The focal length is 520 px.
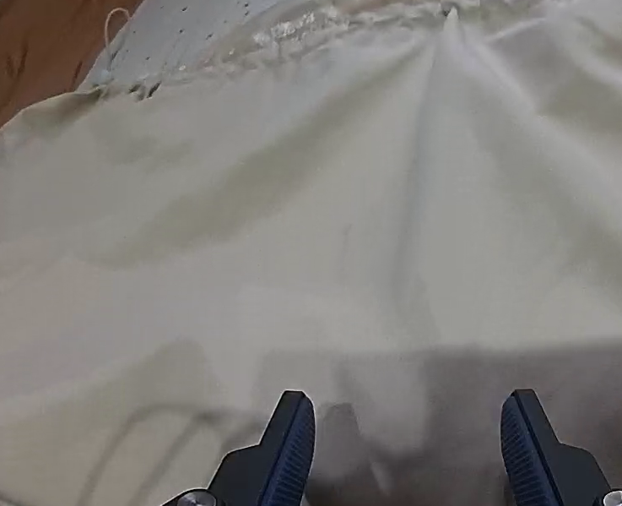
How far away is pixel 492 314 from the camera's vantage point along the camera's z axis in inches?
6.56

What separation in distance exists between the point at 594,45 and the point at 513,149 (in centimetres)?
8.3

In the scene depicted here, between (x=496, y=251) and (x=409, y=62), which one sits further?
(x=409, y=62)

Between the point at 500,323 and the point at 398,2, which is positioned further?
the point at 398,2

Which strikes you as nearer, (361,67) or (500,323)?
(500,323)

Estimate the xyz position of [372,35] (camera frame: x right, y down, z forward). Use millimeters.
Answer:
(35, -136, 307)

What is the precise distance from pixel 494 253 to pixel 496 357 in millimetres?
40

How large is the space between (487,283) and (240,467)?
0.12 m

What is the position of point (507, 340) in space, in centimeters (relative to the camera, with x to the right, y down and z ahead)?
(6.3, 2.9, 15.9)

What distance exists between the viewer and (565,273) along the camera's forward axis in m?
0.16

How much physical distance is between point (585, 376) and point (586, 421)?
1.5 centimetres

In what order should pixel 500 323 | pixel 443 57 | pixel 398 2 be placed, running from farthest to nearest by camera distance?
1. pixel 398 2
2. pixel 443 57
3. pixel 500 323

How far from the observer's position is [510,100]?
0.20 m

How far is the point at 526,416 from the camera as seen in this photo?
0.325ft

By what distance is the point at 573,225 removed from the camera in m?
0.17

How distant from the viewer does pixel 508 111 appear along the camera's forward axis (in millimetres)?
201

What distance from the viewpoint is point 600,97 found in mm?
183

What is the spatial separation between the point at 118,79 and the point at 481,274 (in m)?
0.44

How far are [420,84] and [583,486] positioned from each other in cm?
22.6

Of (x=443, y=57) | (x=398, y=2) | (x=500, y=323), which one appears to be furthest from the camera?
(x=398, y=2)

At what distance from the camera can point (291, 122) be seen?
0.945 ft

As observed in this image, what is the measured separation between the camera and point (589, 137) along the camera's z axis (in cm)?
17.6

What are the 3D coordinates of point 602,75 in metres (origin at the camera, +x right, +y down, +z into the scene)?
(0.122, -0.079, 0.190)
